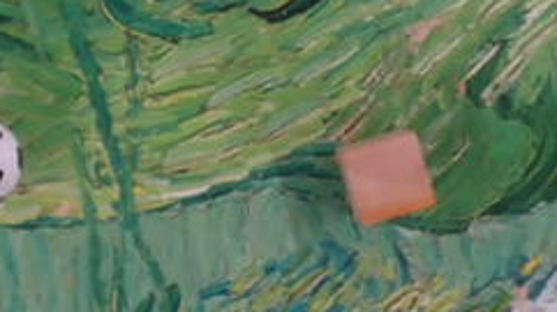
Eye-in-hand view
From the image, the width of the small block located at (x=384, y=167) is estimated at 1.2 in.
